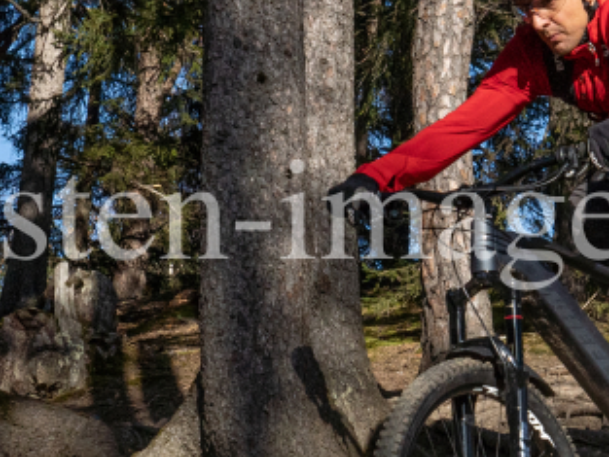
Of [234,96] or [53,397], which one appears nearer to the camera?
[234,96]

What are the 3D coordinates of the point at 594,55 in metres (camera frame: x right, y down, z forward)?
(1.15, -0.69, 4.92)

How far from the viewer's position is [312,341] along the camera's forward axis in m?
5.64

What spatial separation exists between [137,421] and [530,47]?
22.8 ft

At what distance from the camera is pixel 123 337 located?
16.6 metres

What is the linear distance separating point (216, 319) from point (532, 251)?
1597mm

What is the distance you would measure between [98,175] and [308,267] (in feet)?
24.9

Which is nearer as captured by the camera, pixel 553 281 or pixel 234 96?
pixel 553 281

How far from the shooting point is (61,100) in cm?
1445

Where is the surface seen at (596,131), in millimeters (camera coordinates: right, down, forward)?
(953, -318, 4043)

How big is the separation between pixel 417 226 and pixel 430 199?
7.16 meters

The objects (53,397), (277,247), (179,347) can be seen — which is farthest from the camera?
(179,347)

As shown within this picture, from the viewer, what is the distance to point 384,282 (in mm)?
14207

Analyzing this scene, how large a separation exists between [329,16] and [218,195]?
4.62 ft

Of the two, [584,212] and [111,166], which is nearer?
[584,212]

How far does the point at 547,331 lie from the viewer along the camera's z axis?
4.75 meters

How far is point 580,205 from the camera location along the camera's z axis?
503 centimetres

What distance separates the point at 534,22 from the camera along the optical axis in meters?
4.72

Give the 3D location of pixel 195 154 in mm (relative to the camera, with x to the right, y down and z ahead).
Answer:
(-1123, -772, 13247)

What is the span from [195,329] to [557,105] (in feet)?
21.2

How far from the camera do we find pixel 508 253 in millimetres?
4441

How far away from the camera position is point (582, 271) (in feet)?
16.2

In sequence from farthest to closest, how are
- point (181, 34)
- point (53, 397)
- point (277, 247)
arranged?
point (53, 397)
point (181, 34)
point (277, 247)
